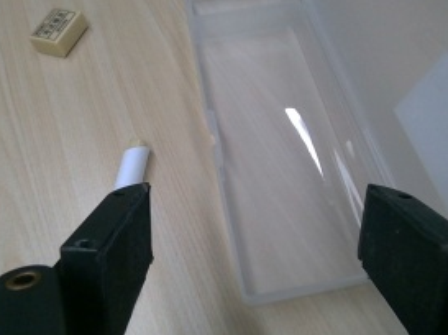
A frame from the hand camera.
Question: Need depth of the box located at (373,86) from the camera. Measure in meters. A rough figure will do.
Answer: Approximately 0.17 m

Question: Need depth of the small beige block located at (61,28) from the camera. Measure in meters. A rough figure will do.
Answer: Approximately 0.23 m

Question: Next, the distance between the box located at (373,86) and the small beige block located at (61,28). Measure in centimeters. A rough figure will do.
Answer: Approximately 19 cm

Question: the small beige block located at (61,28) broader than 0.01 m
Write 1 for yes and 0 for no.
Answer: 1

